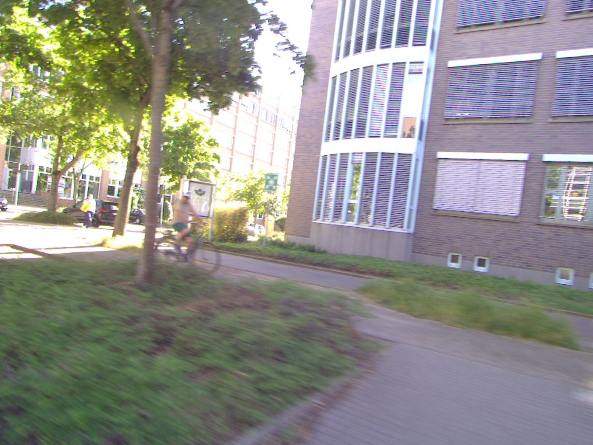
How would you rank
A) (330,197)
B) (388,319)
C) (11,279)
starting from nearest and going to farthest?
(11,279) → (388,319) → (330,197)

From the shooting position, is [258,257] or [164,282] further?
[258,257]

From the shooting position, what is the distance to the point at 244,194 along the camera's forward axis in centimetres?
3430

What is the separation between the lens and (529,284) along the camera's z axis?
12.3 m

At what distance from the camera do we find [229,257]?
13198 mm

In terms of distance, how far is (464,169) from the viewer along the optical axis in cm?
1596

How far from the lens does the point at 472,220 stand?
622 inches

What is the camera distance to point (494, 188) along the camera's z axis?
1536 centimetres

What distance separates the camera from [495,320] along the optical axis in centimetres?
662

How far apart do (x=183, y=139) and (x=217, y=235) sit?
1215 centimetres

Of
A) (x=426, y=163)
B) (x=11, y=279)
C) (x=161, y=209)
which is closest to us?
(x=11, y=279)

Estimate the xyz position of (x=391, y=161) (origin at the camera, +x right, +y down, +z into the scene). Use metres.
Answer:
(3.86, -2.36, 16.69)

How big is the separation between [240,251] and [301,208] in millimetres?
6109

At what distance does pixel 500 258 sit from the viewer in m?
15.2

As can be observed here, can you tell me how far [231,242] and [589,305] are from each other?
12.2m

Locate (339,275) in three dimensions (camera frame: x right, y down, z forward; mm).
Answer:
(1240, 1458, 11663)

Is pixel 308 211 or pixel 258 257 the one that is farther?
pixel 308 211

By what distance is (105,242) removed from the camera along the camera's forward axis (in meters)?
12.2

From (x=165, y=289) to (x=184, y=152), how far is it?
25.8 metres

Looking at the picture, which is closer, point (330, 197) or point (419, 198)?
point (419, 198)

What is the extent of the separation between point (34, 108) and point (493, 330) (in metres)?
21.1

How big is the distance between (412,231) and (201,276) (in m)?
12.2

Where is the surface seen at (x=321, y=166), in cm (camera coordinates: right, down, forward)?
(120, -252, 1944)
